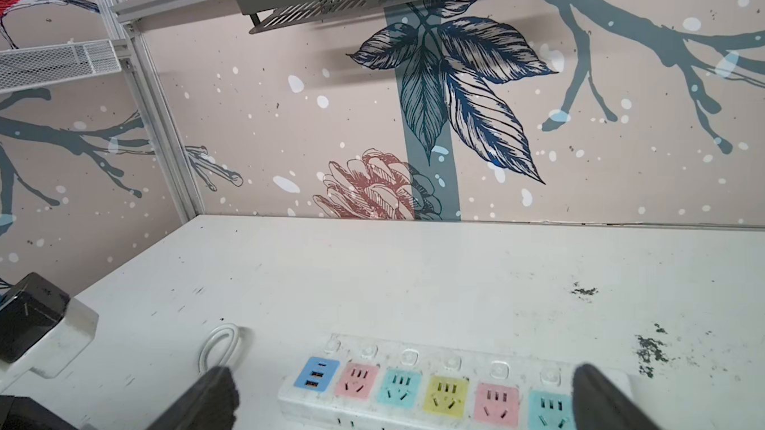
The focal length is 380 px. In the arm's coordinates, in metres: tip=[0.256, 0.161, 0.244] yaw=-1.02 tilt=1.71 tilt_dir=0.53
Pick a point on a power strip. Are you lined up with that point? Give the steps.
Power strip: pixel (448, 396)
Going straight down, the gripper lands: below the image
Offset right in the image ~ 0.010 m
Offset up in the image ~ 0.172 m
Image right, in the arm's axes = (cos(yaw), sin(yaw)) = (cos(-1.02), sin(-1.02)) = (0.523, -0.852)
Image up, in the arm's axes = (-sin(yaw), cos(yaw)) = (0.852, 0.523)
Move = offset right * image right + offset up * image up = 0.010 * (0.523, -0.852) + 0.172 * (0.852, 0.523) = (0.152, 0.081) m
New position = tip + move = (0.256, 0.161) + (0.152, 0.081) = (0.408, 0.242) m
Distance to move = sqrt(0.152**2 + 0.081**2) = 0.172 m
Lined up (within 0.02 m)? 0.172 >= 0.02, so no
